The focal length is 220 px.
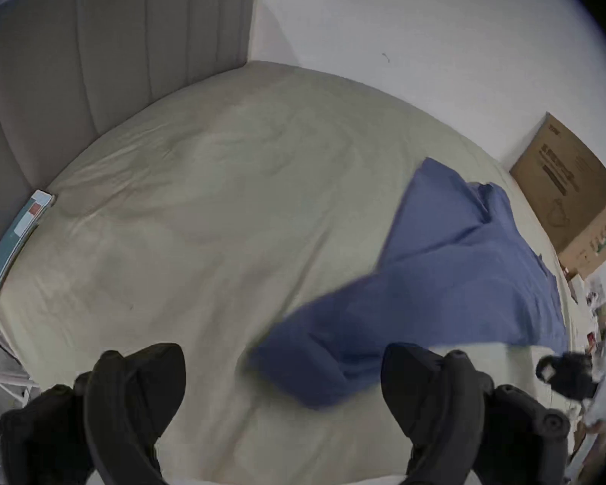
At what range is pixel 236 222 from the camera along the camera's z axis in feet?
0.659

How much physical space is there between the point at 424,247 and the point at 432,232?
38 millimetres

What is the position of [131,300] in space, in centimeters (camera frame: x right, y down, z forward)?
(-13.6, 4.6, 13.2)

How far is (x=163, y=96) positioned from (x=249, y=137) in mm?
325

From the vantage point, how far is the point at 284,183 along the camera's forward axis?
0.816 feet

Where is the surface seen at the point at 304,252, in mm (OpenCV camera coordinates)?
(2, 10, 198)

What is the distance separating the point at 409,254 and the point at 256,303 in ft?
0.567

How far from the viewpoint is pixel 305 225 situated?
21.8cm

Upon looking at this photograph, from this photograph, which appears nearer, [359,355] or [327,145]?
[359,355]

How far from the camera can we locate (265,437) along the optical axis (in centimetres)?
10.5

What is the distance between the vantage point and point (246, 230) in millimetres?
199

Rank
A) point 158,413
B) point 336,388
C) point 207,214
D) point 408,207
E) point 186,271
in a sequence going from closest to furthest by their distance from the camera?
1. point 158,413
2. point 336,388
3. point 186,271
4. point 207,214
5. point 408,207

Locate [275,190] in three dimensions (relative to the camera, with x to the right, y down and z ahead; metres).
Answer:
(-0.030, -0.059, 0.239)

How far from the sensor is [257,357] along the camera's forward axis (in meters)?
0.136

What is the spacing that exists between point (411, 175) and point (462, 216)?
0.370 ft

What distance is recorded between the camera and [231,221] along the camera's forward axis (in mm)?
200

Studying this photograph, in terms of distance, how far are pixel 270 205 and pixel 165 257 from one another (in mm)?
116

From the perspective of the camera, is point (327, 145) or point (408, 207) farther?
point (327, 145)

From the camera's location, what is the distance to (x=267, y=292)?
0.168 m

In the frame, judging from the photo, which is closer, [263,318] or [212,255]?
[263,318]

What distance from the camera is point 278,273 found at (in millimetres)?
180

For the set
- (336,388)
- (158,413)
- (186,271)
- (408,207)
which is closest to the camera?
(158,413)

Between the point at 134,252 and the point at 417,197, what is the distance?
14.33 inches
